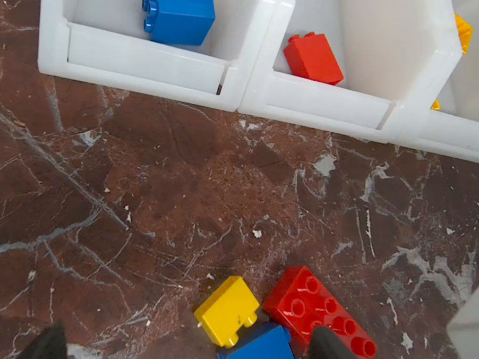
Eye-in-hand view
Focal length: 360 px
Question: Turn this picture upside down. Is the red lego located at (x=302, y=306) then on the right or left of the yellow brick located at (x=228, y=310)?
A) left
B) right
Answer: A

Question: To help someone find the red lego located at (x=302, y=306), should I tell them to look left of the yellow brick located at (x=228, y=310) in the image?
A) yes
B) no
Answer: B

